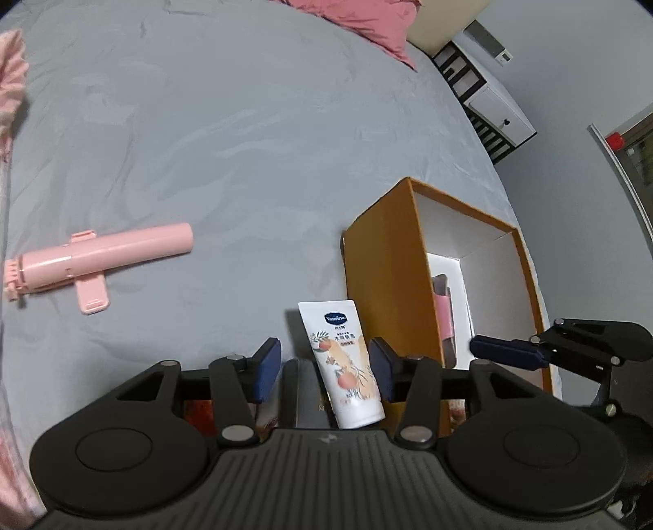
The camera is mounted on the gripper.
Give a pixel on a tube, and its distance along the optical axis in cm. (x=342, y=358), 24 centimetres
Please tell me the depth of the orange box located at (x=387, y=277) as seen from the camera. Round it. about 27 centimetres
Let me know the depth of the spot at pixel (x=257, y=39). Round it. about 46 centimetres
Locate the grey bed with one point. (x=252, y=134)
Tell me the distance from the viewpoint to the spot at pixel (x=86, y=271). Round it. about 19 centimetres
